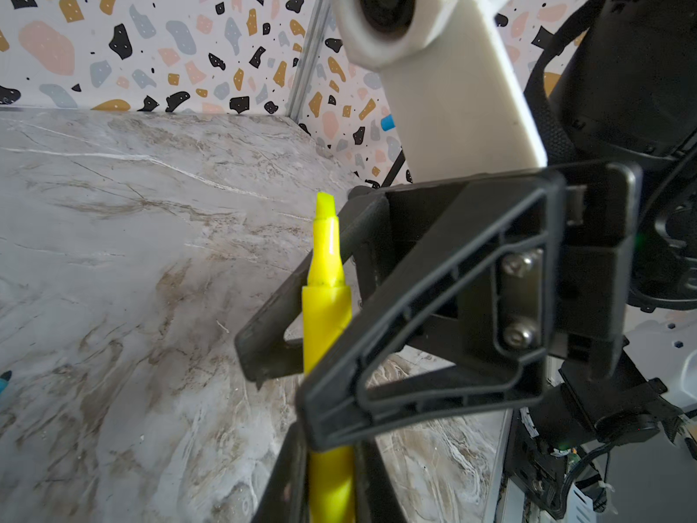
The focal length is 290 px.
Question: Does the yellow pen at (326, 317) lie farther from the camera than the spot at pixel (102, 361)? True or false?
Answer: False.

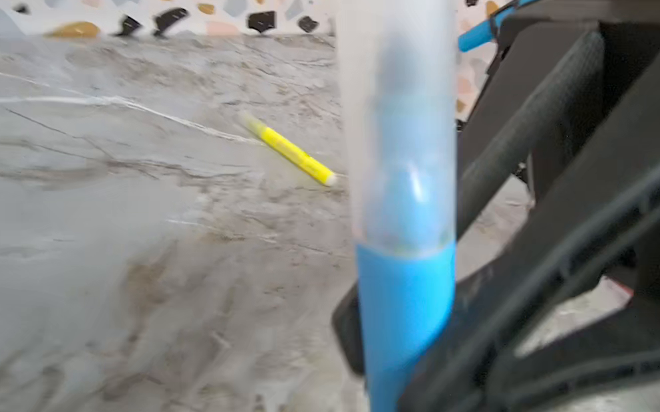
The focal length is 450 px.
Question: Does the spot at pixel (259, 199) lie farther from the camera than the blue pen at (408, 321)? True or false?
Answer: True.

